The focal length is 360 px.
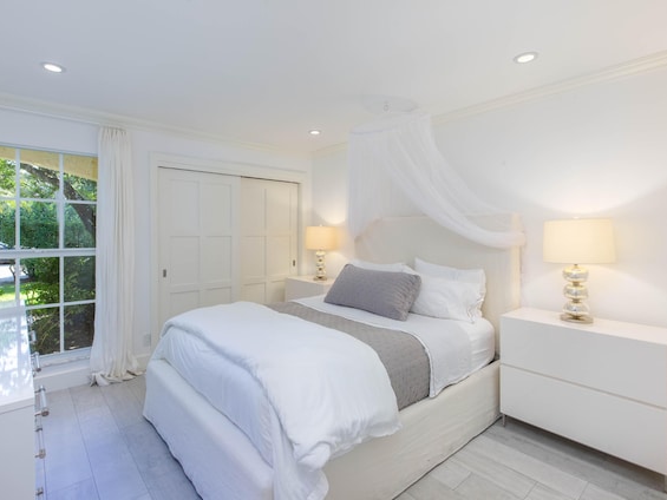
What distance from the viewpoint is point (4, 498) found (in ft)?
2.82

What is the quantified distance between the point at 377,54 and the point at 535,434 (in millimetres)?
2676

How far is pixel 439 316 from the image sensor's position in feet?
9.06

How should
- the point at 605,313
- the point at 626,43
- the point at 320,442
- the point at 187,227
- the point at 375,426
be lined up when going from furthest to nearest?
1. the point at 187,227
2. the point at 605,313
3. the point at 626,43
4. the point at 375,426
5. the point at 320,442

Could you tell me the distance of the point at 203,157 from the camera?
3.77 meters

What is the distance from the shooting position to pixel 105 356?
312 cm

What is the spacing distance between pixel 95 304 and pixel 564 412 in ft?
12.3

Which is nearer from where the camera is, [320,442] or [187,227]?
[320,442]

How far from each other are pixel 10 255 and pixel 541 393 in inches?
162

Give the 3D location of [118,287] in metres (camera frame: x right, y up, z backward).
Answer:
(-1.94, -0.34, -3.15)

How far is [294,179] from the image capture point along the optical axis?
4.61 metres

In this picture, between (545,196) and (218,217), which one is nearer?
(545,196)

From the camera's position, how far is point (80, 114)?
2982mm

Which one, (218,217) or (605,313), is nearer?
(605,313)

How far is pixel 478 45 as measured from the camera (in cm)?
208

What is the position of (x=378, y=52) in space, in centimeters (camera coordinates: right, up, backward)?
(26, 115, -212)

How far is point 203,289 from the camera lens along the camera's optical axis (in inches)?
152

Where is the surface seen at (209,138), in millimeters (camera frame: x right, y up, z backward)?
(-1329, 1190, -3779)

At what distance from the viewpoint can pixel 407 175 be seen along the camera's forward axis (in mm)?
2821

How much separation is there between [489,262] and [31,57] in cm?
343

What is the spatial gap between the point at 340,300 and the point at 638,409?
194 cm

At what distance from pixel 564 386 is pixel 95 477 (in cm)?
282

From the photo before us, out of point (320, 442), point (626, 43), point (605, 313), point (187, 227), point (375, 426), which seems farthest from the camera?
point (187, 227)
